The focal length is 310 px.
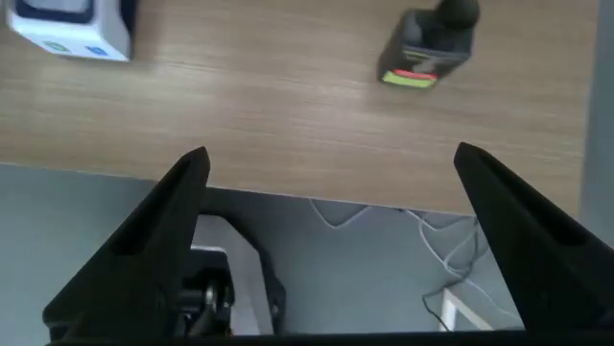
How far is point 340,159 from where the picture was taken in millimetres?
361

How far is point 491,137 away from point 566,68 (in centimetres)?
12.1

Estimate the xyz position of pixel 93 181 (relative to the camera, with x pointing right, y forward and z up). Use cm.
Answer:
(-72.9, 107.5, -2.9)

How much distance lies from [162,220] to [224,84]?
0.996ft

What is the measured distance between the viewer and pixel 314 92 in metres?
0.361

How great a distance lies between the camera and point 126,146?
361 mm

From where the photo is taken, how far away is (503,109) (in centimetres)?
36.2

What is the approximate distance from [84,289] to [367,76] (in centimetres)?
34.6

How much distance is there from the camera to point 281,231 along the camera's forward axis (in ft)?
3.523

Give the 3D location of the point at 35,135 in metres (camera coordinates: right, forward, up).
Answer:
(-0.312, 0.361, 0.043)

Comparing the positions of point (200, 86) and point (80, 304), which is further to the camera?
point (200, 86)

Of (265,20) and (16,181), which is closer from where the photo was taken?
(265,20)

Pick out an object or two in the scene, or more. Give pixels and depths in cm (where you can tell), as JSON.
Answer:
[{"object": "black cap", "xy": [459, 12]}, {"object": "white barcode scanner", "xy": [73, 23], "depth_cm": 30.6}]

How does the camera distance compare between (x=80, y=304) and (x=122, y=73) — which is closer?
(x=80, y=304)

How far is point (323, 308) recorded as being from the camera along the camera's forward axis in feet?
3.509

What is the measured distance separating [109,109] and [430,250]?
1.028 meters

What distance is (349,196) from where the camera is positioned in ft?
1.185

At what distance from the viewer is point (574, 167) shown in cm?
36.2
